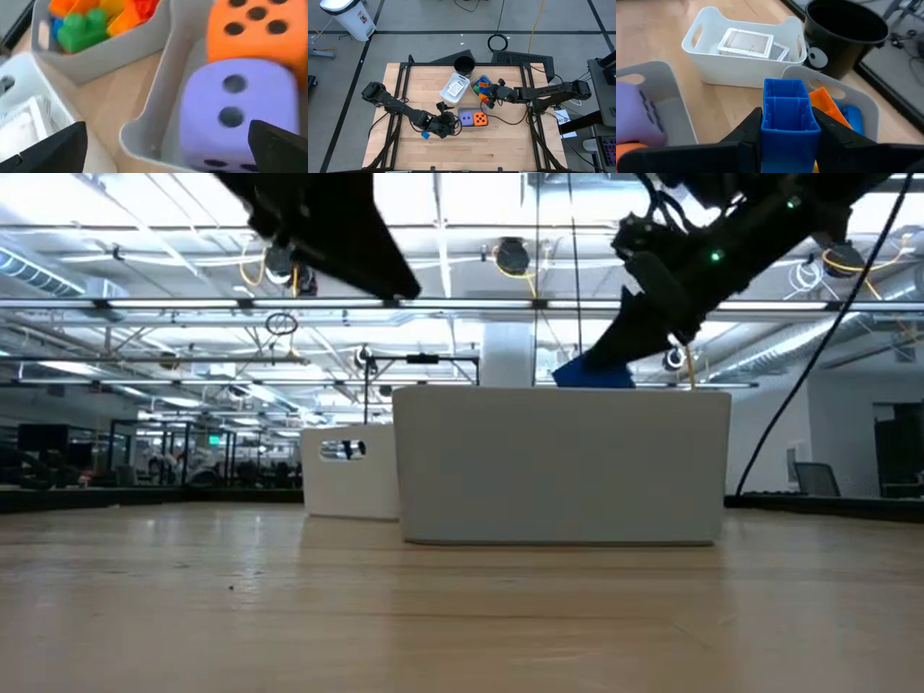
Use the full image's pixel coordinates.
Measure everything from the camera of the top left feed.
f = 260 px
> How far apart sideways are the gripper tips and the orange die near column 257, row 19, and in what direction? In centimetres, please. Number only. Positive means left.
-8.6
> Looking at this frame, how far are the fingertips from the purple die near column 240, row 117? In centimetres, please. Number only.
8.6
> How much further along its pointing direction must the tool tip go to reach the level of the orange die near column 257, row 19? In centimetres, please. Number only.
12.4
